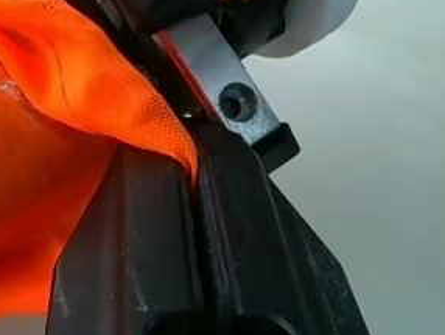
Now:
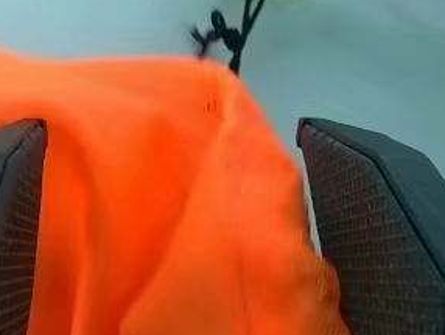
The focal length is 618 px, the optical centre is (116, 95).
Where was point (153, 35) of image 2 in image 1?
out of view
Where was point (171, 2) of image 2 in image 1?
out of view
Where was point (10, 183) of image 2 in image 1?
on the gripper
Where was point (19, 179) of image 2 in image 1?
on the gripper
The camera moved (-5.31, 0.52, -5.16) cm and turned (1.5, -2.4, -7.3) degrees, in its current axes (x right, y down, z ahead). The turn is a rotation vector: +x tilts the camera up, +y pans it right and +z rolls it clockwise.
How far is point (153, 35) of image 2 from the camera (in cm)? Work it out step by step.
Match in image 1: out of view, so can't triangulate
Depth ~ 23.2 cm
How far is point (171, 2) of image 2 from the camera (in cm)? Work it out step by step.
Match in image 1: out of view, so can't triangulate
Depth ~ 24.7 cm
